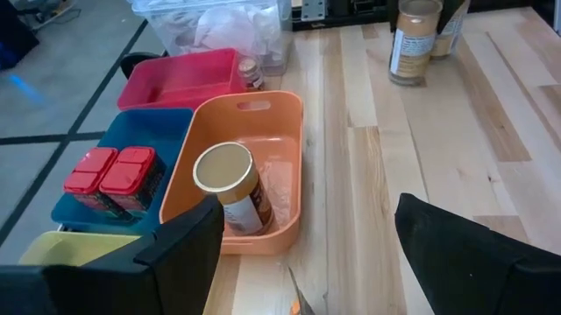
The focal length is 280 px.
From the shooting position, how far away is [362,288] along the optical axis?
0.294 m

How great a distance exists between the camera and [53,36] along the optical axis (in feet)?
9.667

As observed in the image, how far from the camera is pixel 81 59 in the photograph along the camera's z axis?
2.527 meters

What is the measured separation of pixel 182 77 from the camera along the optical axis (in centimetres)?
53.4

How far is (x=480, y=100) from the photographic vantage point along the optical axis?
42.4 cm

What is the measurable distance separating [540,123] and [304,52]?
39.9 centimetres

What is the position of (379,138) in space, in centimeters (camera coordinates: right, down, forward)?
(13.9, -3.1, 41.0)

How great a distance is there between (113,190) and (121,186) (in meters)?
0.011

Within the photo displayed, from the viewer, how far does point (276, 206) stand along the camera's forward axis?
36.5 cm

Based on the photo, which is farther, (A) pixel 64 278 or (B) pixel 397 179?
(B) pixel 397 179

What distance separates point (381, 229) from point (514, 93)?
31.1 cm

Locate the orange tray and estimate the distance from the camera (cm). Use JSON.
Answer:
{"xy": [285, 114], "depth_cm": 39.8}

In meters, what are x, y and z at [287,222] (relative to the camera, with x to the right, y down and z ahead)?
(0.005, 0.077, 0.349)

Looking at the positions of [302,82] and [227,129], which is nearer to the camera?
[227,129]

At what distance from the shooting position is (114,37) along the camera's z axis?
2.714 meters

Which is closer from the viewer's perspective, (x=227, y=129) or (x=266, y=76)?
(x=227, y=129)

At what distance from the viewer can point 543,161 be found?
0.348 m

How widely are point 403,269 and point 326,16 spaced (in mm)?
532
